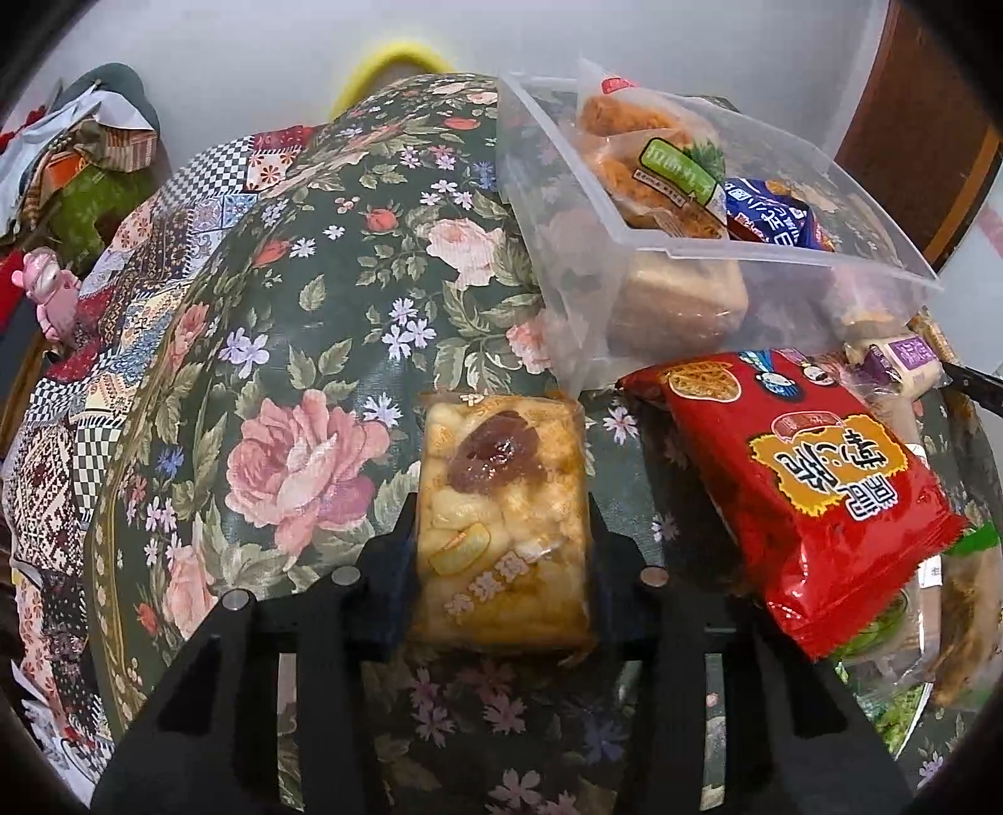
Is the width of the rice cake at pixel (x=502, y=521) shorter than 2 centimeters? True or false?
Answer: False
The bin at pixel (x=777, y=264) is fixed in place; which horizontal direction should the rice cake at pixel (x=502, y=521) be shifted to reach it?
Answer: Right
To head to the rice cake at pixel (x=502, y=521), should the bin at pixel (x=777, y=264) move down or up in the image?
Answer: Down
